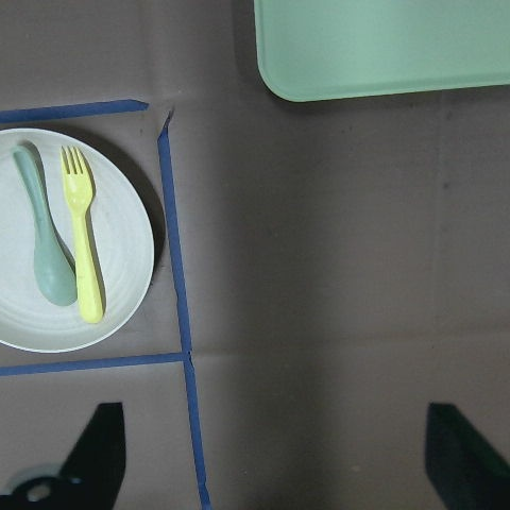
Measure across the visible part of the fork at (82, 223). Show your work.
True size: about 16.0 cm
Opposite edges: (72, 146), (95, 322)
Apparent size = sqrt((95 - 72)^2 + (322 - 146)^2) = 177 px
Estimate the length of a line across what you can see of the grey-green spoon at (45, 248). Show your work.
True size: about 14.7 cm
Opposite edges: (13, 150), (64, 305)
Apparent size = sqrt((64 - 13)^2 + (305 - 150)^2) = 163 px
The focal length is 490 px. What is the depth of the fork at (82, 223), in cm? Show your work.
Depth = focal length * true size / apparent size = 490 * 16.0 / 177 = 44.3 cm
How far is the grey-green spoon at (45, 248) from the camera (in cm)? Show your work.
Depth = focal length * true size / apparent size = 490 * 14.7 / 163 = 44.2 cm
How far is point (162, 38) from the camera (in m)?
0.40
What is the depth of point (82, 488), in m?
0.11
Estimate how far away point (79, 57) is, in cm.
40.8
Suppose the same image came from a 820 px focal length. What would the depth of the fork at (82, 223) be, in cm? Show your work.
Depth = focal length * true size / apparent size = 820 * 16.0 / 177 = 74.1 cm
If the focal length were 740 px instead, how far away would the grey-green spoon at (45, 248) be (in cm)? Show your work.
Depth = focal length * true size / apparent size = 740 * 14.7 / 163 = 66.7 cm
